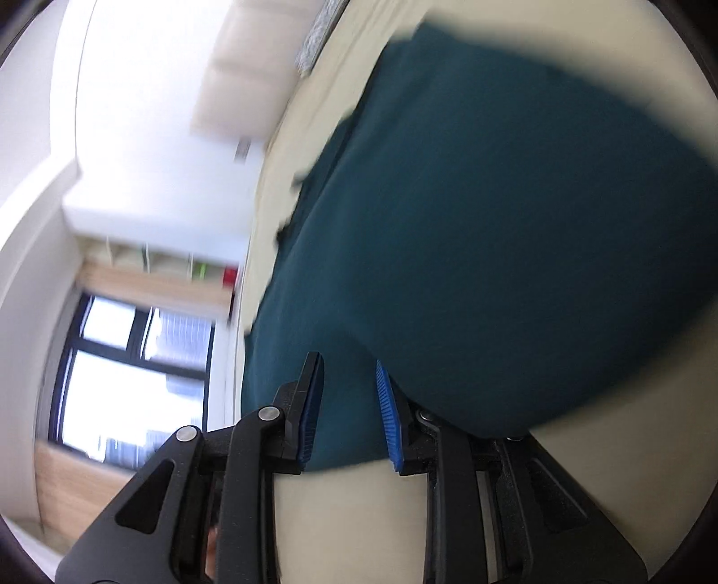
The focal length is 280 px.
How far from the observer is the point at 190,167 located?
4.874ft

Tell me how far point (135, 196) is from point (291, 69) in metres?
1.34

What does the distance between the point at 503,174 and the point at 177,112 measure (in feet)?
6.54

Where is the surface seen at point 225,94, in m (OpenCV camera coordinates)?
(-0.744, -1.144, 1.113)

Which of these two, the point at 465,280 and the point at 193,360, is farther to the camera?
the point at 193,360

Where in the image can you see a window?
(125, 359)

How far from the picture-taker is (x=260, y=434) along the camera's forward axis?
0.220 feet

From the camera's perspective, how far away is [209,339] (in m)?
2.33

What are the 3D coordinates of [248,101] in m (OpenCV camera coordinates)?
(-0.616, -1.109, 1.188)

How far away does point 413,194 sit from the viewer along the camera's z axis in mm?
100

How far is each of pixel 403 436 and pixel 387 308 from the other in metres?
0.05

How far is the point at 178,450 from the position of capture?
5.7 centimetres

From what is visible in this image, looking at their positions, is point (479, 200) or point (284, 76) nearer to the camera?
point (479, 200)

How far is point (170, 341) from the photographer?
209.9 cm

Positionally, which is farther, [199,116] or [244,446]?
[199,116]

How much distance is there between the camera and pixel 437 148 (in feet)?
0.30

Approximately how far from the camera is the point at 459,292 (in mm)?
79

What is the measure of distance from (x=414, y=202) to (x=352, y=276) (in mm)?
45

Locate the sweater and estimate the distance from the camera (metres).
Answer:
[493,224], 0.071 metres
